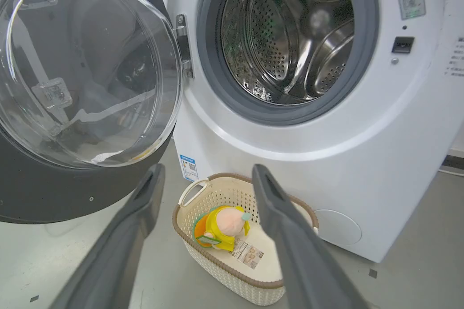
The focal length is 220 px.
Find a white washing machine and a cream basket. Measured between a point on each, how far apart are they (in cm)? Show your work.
White washing machine: pixel (316, 88), depth ≈ 73.4 cm
Cream basket: pixel (255, 283), depth ≈ 37.7 cm
Gap across the image ≈ 54.0 cm
Depth gap = 73.4 − 37.7 = 35.7 cm
Total distance = √(gap across the image² + depth gap²) = √(54.0² + 35.7²) = 64.7 cm
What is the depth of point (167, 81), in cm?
51.4
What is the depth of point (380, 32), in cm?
30.1
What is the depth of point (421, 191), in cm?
35.2
